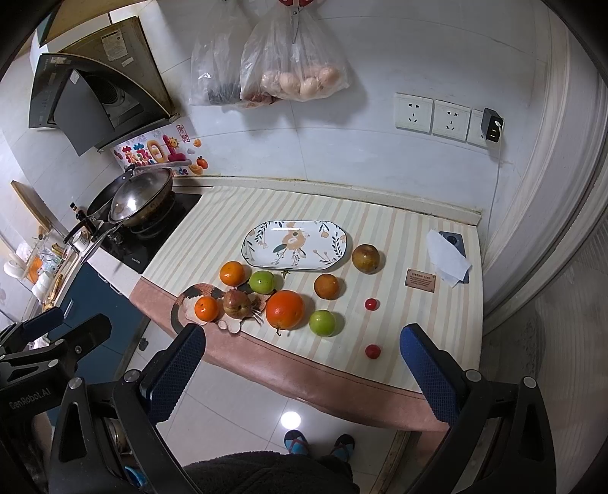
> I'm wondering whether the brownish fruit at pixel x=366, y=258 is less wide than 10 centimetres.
yep
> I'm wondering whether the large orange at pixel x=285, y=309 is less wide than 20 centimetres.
yep
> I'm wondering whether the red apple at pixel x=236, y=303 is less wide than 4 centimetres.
nope
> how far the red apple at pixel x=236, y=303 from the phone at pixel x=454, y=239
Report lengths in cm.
57.1 centimetres
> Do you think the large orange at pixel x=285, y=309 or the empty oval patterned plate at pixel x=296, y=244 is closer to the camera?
the large orange
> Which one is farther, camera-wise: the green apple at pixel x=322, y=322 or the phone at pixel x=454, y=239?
the phone
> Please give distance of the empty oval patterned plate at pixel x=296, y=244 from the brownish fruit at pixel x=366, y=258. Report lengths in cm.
19.6 centimetres
